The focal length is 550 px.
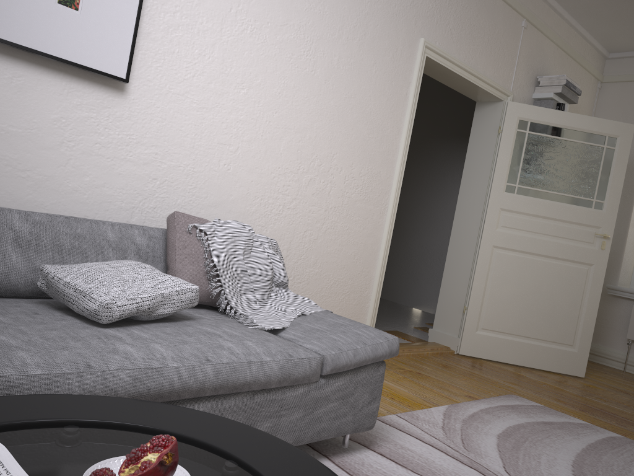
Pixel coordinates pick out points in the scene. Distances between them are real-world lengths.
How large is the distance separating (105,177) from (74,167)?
0.45 ft

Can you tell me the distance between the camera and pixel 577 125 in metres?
4.56

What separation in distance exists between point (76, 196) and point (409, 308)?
17.5 ft

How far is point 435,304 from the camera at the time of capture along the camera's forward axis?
23.2ft

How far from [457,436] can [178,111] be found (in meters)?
2.07

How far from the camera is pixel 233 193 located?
2950mm

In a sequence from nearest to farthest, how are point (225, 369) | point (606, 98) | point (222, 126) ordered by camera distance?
point (225, 369) < point (222, 126) < point (606, 98)

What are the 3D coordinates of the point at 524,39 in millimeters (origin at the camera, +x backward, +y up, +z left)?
(-4706, 1702, -1588)

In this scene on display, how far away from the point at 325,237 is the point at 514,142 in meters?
2.07

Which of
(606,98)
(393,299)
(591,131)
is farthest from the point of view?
(393,299)

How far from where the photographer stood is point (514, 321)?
461 centimetres

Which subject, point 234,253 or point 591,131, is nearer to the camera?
point 234,253

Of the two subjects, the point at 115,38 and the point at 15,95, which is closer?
the point at 15,95

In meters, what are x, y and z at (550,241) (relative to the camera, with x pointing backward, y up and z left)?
(-4.59, -0.02, -1.77)

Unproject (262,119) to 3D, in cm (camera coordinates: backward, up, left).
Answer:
(-300, 65, 42)

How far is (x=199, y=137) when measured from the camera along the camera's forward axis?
2.76 meters

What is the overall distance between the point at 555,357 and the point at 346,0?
3289 millimetres

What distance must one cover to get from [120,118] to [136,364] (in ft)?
4.56

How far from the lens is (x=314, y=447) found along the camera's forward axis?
219cm

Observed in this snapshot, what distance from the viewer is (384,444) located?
236 centimetres

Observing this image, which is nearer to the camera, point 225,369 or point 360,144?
point 225,369

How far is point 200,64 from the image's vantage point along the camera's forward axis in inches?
107

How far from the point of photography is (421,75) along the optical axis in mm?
3855
